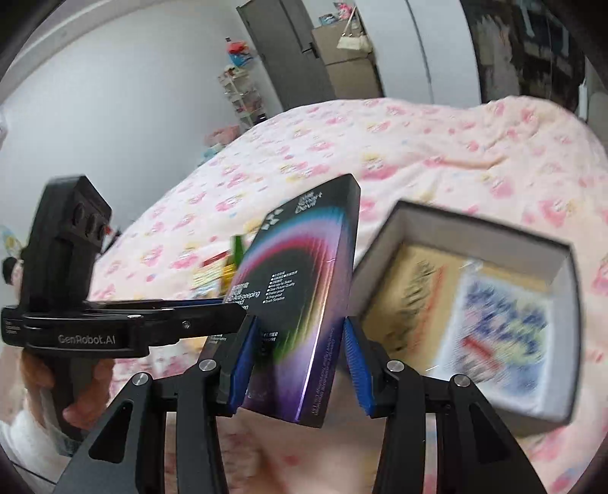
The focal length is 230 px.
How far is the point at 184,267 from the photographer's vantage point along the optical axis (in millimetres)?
517

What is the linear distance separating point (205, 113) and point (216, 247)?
7.119ft

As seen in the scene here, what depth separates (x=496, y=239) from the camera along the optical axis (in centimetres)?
24.0

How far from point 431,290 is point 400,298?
4.6cm

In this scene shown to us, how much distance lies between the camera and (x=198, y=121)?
6.214 feet

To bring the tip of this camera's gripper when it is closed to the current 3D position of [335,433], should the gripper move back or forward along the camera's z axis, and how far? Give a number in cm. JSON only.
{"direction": "forward", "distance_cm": 7.9}

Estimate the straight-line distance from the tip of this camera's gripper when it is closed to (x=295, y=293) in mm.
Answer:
19

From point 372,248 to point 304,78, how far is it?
2.643 meters

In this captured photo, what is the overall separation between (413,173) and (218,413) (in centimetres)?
58.1

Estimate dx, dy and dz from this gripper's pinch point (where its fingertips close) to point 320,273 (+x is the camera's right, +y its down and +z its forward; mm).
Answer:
(9, -29, 1)

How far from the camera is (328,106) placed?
97.4 cm

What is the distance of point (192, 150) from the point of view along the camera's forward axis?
1.961m

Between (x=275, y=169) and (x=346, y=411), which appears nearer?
(x=346, y=411)

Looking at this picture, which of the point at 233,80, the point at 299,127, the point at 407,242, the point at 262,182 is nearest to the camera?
the point at 407,242

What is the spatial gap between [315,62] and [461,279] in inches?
101.67

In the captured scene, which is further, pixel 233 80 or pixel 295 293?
pixel 233 80

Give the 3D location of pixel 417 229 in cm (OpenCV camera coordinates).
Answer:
(17.9, -4.7, 32.8)

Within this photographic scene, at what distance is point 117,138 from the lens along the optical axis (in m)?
1.388

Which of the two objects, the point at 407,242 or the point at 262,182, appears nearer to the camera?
the point at 407,242

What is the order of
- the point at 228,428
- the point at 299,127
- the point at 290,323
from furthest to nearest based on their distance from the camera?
the point at 299,127 → the point at 228,428 → the point at 290,323

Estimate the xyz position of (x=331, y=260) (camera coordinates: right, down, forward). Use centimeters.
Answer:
(1.7, 0.0, 13.0)

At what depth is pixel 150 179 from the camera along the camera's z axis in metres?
1.755

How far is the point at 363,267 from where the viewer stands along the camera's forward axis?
0.278m

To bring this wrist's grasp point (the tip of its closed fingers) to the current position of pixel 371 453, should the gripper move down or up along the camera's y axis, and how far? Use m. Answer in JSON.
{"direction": "down", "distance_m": 0.169}

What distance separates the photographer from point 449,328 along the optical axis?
229 millimetres

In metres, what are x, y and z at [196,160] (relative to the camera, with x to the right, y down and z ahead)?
(-1.051, -0.998, 2.020)

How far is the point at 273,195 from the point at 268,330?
0.486 meters
